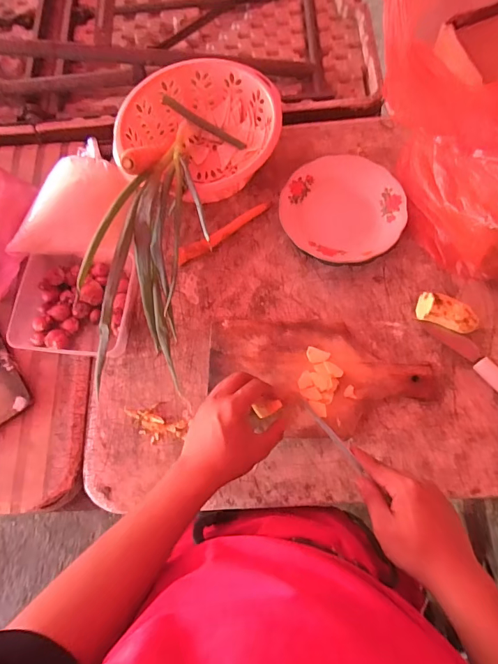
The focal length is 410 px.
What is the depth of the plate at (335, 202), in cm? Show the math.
Edges: (278, 209), (407, 209)
Physical size: about 19.7 cm
Size in the image = 407 - 278 = 129 px
Depth = focal length * physical size / size in the image = 410 * 19.7 / 129 = 62.6 cm
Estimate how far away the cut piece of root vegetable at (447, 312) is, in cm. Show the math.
Edges: (416, 302), (479, 323)
Physical size: about 9.0 cm
Size in the image = sqrt((479 - 416)^2 + (323 - 302)^2) = 66 px
Depth = focal length * physical size / size in the image = 410 * 9.0 / 66 = 55.9 cm
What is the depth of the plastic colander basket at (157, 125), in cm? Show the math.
Edges: (113, 131), (281, 130)
Physical size: about 27.1 cm
Size in the image = sqrt((281 - 113)^2 + (131 - 130)^2) = 168 px
Depth = focal length * physical size / size in the image = 410 * 27.1 / 168 = 66.1 cm
